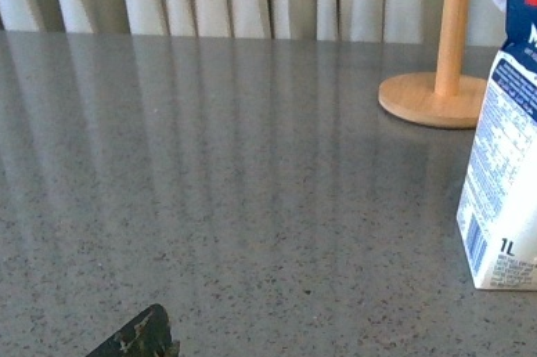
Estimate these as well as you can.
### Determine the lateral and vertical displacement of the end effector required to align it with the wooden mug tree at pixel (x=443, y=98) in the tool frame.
8.4 centimeters right and 10.8 centimeters down

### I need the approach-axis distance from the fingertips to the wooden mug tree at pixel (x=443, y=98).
~41.0 centimeters

